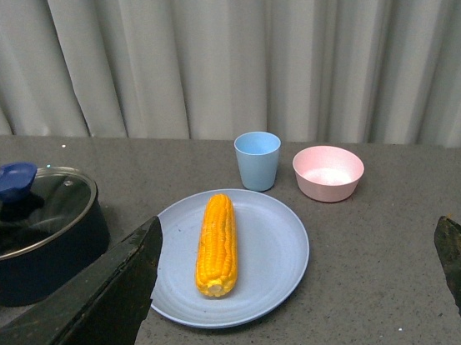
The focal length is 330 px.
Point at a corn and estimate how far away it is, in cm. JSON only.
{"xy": [216, 242], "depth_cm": 40.6}
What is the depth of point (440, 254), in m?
0.097
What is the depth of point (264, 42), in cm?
64.5
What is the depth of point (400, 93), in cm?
68.1
